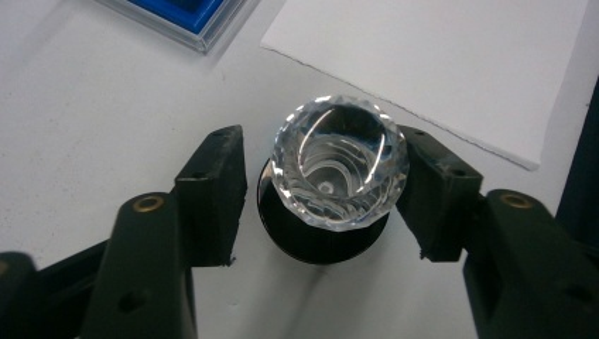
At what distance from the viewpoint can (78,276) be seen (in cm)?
6.8

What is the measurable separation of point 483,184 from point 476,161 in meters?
0.011

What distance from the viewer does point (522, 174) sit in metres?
0.146

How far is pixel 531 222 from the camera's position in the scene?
0.213 ft

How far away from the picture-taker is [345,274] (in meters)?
0.135

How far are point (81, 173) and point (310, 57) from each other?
0.413 feet

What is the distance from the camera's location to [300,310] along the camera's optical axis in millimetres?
131

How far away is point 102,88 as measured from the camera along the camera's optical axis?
15.6cm

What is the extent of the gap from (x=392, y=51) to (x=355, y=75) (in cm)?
2.5

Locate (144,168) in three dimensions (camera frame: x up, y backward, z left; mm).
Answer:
(1, -145, 74)

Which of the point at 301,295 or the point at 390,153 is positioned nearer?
the point at 390,153

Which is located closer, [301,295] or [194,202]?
[194,202]

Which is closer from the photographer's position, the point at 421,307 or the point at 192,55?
the point at 421,307

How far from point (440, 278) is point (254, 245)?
83 mm

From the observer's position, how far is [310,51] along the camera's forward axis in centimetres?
16.1

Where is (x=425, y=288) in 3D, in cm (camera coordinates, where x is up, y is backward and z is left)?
(-5.2, -13.4, -5.5)

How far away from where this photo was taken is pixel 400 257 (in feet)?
0.448
